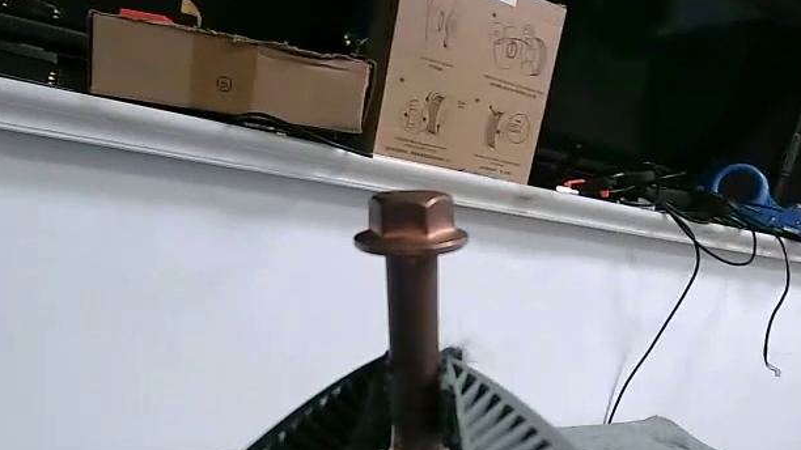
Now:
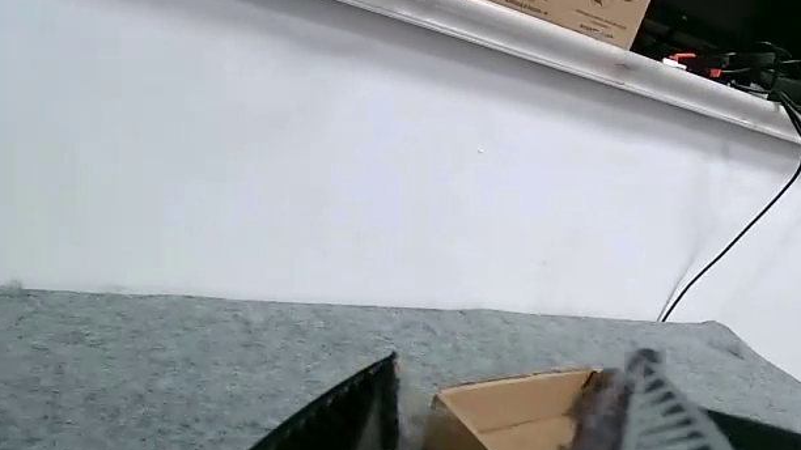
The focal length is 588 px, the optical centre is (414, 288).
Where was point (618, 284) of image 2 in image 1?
[558, 392]
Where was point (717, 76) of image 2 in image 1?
[607, 196]
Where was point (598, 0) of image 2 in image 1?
[492, 145]
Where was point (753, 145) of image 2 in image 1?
[653, 250]
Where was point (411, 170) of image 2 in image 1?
[343, 310]
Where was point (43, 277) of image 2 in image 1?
out of view
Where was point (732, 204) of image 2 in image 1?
[647, 304]
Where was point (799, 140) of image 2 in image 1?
[690, 241]
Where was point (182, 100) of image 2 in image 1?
[114, 272]
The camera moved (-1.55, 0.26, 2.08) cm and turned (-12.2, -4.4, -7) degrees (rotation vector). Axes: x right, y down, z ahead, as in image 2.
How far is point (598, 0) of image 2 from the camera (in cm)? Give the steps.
In image 1: (492, 145)
Lens distortion: small
Without the rotation = (492, 145) rotated by (12.2, 4.4, 7) degrees = (573, 15)
Shift in x = 573 - 598 = -25 px
Pixels from centre = 573 - 414 = 159 px
Depth = (focal length × move right - pixels from centre × move ahead) / shift = (588 × (-1.55) - 159 × 2.08) / (-25) = (-911.4 - 330.72) / (-25) = -1242.12 / (-25) = 49.7 cm
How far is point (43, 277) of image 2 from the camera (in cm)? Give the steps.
In image 1: out of view, so can't triangulate
Depth by eye ≈ 41.9 cm
